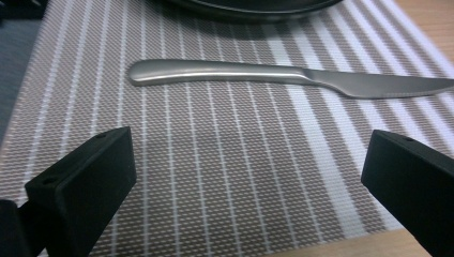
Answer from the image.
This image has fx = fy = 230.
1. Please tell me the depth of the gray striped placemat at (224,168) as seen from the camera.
Seen from the camera, the gray striped placemat at (224,168) lies at a depth of 11.7 cm.
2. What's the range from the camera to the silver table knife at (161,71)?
The camera sees the silver table knife at (161,71) at a depth of 14.1 cm.
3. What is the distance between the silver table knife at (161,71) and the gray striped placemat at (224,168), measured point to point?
The 3D distance between the silver table knife at (161,71) and the gray striped placemat at (224,168) comes to 7.1 cm.
